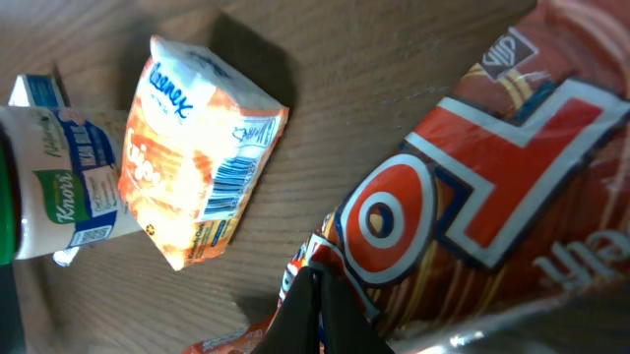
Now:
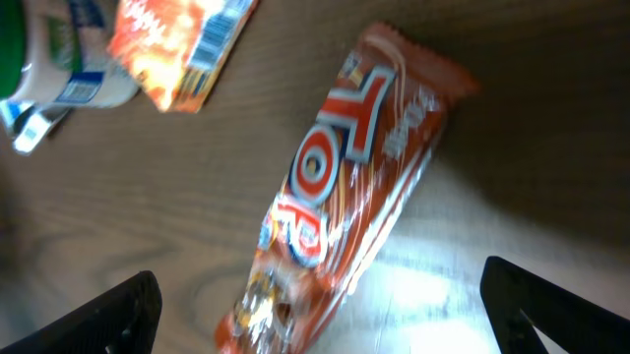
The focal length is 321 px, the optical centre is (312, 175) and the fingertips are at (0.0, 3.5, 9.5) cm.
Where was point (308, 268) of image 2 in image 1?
out of view
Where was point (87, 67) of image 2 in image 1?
[94, 212]
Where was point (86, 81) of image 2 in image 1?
[96, 225]
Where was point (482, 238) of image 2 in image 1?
out of view
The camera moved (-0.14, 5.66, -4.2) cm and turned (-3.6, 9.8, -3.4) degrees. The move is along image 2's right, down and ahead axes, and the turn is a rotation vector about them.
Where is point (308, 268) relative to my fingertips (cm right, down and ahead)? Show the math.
In image 1: out of view, so can't triangulate
Estimated depth: about 12.8 cm
Right of the camera = (x - centre x) * depth / focal length = (308 - 312) * 12.8 / 321 = -0.2 cm
Down from the camera = (y - centre y) * depth / focal length = (268 - 175) * 12.8 / 321 = 3.7 cm
From the fingertips = (right, down, depth) - fingertips = (-0.2, 3.7, 12.8) - (0.0, 3.5, 9.5) = (-0.2, 0.2, 3.3) cm
Between the fingers? no
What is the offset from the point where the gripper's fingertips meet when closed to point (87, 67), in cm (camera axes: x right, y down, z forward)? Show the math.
In image 1: (94, 212)
Lens distortion: small
Without the rotation = (94, 212) rotated by (3.6, -9.8, 3.4) degrees = (2, 179)
Shift in y = 179 - 67 = 112 px
Pixels from centre = 179 - 175 = 4 px
Depth = (focal length * move down - pixels from centre * move ahead) / shift = (321 * 5.66 - 4 * (-4.2)) / 112 = (1816.86 - (-16.8)) / 112 = 1833.66 / 112 = 16.4 cm
Right of the camera: about -11.7 cm
Down from the camera: about -5.6 cm
From the fingertips = (right, down, depth) - fingertips = (-11.7, -5.6, 16.4) - (0.0, 3.5, 9.5) = (-11.7, -9.1, 6.9) cm
Between the fingers? no
